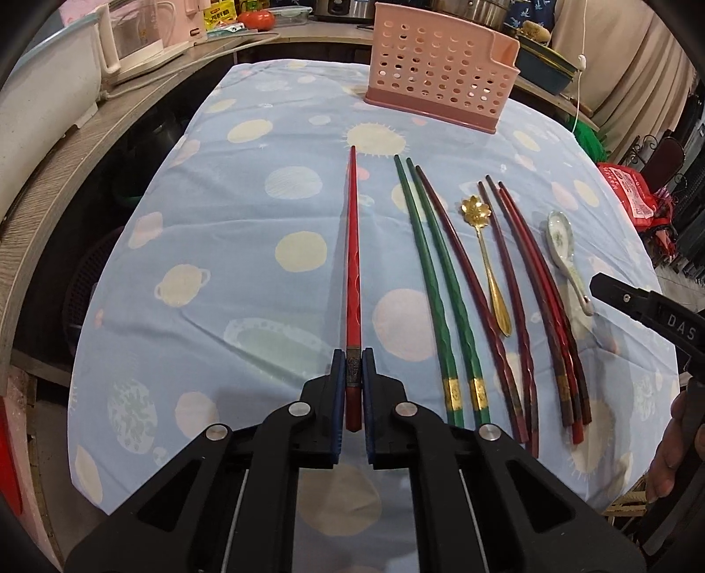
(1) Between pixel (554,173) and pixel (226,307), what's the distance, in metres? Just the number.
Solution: 0.408
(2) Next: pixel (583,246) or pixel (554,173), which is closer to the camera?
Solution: pixel (583,246)
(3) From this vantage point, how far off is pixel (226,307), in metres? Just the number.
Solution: 0.155
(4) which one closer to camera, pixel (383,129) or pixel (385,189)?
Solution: pixel (385,189)
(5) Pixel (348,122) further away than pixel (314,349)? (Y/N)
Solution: Y
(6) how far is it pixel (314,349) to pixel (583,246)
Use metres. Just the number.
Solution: 0.287
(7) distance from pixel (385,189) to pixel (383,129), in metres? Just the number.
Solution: 0.103
